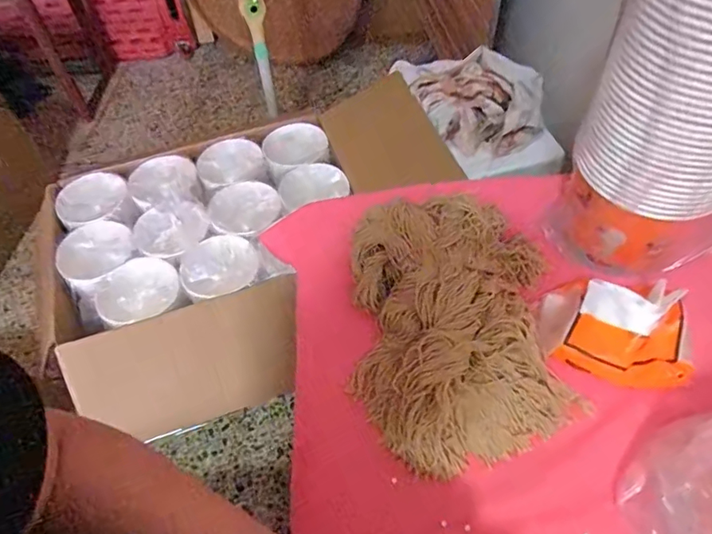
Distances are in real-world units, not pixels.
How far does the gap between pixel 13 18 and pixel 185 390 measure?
58.44 inches

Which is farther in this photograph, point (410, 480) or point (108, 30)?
point (108, 30)

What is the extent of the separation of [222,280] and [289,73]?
120.1 centimetres

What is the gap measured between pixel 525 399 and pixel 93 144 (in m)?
1.77

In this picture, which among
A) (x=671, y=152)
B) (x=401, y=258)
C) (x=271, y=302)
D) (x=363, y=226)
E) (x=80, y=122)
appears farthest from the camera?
(x=80, y=122)

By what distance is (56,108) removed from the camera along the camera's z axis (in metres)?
1.76

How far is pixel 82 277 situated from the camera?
3.347ft

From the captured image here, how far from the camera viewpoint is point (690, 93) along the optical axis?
42.1 cm

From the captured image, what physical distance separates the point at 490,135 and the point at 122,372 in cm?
89.1

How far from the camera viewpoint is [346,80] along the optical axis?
1909mm

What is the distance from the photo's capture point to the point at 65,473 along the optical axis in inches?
12.52

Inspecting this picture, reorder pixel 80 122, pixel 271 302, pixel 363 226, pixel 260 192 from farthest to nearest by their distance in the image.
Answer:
1. pixel 80 122
2. pixel 260 192
3. pixel 271 302
4. pixel 363 226

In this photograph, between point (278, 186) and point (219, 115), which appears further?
point (219, 115)

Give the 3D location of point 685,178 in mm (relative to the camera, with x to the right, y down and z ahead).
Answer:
(313, -84, 479)

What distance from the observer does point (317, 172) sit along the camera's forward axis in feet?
3.72

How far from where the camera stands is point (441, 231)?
583 millimetres

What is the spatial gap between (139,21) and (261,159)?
3.893 ft

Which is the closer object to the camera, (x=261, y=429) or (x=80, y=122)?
(x=261, y=429)

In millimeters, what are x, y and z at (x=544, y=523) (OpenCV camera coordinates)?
(180, 245, 483)

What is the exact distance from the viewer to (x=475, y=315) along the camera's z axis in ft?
1.73

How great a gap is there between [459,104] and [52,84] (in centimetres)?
152.9

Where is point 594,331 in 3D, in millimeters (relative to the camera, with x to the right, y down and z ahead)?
(249, 67, 526)

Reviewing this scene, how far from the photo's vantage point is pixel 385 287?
61.8 centimetres
